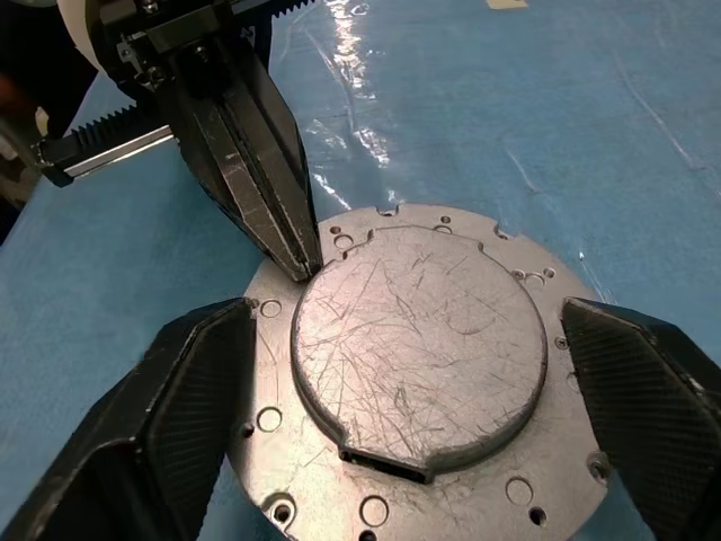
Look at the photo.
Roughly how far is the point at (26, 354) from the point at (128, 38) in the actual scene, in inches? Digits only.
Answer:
4.7
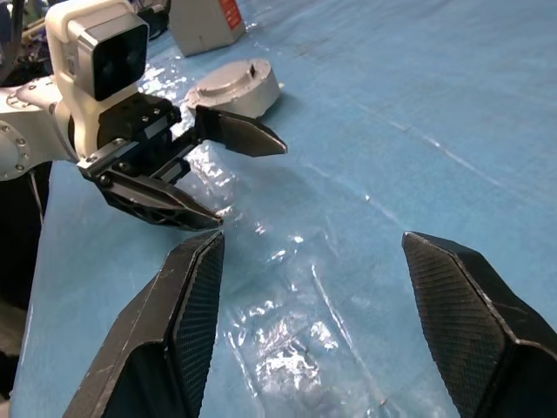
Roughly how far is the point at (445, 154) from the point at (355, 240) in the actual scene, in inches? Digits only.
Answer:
3.4
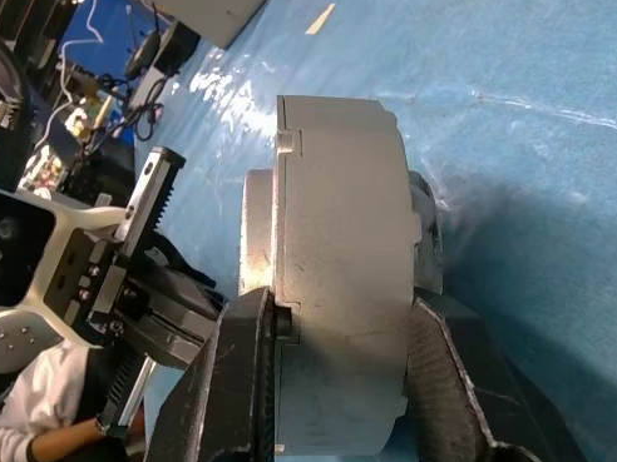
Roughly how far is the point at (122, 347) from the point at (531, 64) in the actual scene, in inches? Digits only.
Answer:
7.4
